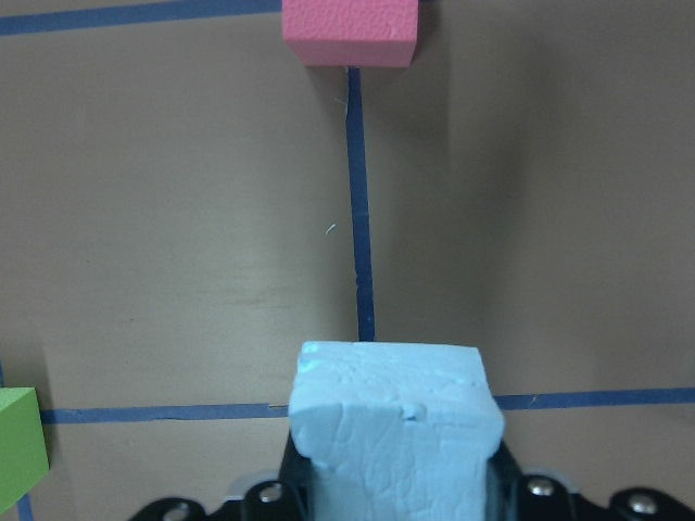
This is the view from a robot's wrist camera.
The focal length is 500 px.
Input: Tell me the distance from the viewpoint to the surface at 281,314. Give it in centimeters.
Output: 30.8
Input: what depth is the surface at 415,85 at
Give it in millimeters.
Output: 280
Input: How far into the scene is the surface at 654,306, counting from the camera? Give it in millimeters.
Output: 295
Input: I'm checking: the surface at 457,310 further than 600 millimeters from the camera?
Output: No.
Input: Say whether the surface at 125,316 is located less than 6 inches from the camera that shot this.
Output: No.
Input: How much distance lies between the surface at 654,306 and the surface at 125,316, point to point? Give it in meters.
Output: 0.319
